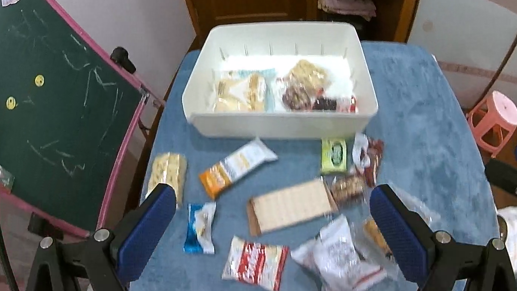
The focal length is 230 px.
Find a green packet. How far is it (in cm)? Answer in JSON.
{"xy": [334, 154], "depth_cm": 36.6}
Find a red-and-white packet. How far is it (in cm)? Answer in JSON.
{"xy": [255, 261], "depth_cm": 28.3}
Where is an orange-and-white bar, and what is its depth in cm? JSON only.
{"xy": [236, 167], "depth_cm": 36.6}
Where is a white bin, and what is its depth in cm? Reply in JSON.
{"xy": [279, 121], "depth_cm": 35.5}
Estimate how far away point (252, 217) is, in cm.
32.7
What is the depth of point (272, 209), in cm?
32.6
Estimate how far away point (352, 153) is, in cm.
38.1
